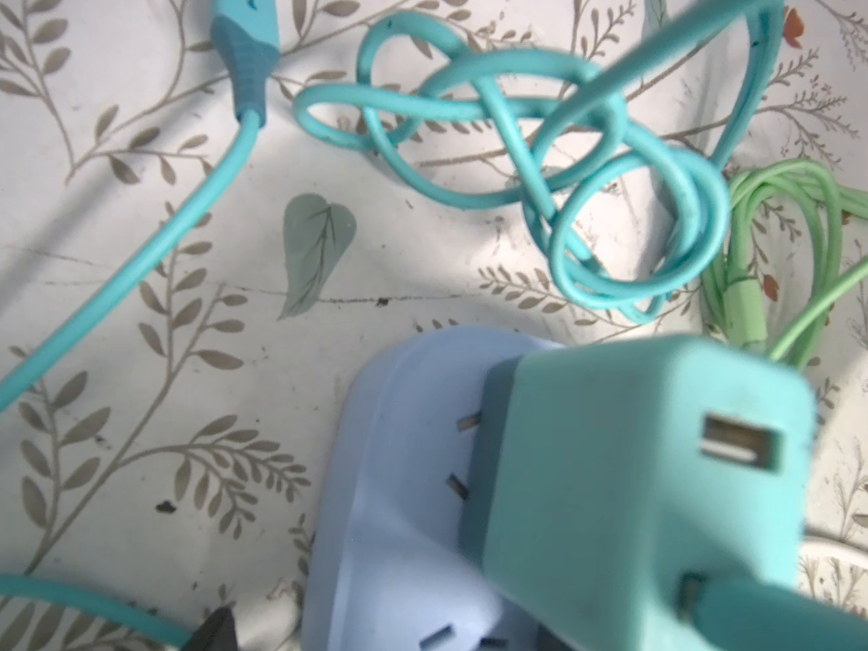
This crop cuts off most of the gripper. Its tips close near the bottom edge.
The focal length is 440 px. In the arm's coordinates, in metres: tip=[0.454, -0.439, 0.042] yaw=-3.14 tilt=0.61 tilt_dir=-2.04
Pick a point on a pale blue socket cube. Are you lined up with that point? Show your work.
Pale blue socket cube: pixel (408, 566)
Going straight down, the gripper lands at: (379, 635)
Offset right in the picture ~ 0.004 m
Offset up in the picture ~ 0.016 m
Picture right, in the arm's axes = (cos(yaw), sin(yaw)) = (cos(-3.14), sin(-3.14)) = (-1.000, -0.002)
Picture up, in the arm's axes = (-sin(yaw), cos(yaw)) = (0.002, -1.000)
Move = offset right * picture right + offset up * picture up = 0.004 * (-1.000, -0.002) + 0.016 * (0.002, -1.000) = (-0.004, -0.016) m
New position = tip + move = (0.454, -0.439) + (-0.004, -0.016) = (0.450, -0.455) m
Length of the move = sqrt((-0.004)**2 + (-0.016)**2) = 0.016 m
Lined up (within 0.02 m)? 0.016 < 0.02, so yes
